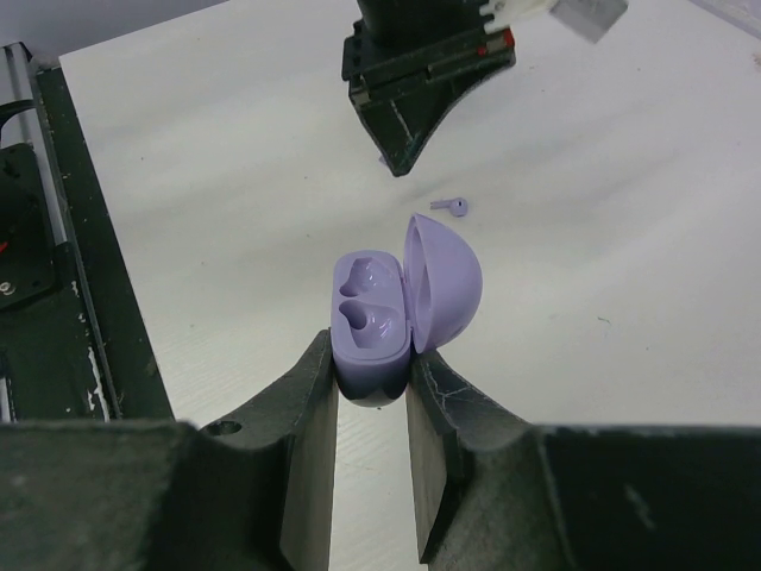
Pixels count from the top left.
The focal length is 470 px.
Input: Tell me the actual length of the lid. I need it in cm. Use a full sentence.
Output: Tip to tip, the lid measures about 3.2 centimetres.
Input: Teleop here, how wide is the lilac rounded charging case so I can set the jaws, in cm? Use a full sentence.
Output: The breadth of the lilac rounded charging case is about 4.5 centimetres.
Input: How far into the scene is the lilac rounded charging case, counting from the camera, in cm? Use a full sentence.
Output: From the viewpoint of this photo, the lilac rounded charging case is 12.4 centimetres away.
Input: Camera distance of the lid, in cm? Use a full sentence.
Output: The depth at the lid is 11.4 centimetres.
